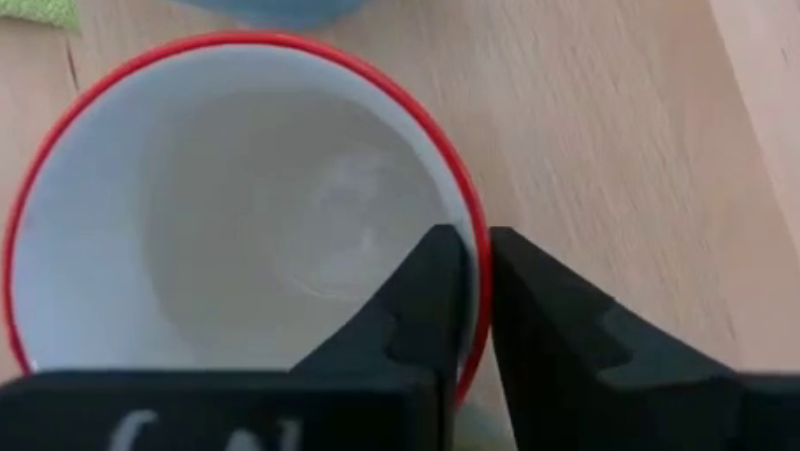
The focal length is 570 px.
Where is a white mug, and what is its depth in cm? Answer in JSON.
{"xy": [246, 174], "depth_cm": 13.1}
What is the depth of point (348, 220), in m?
0.140
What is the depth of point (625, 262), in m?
0.339
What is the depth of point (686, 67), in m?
0.336
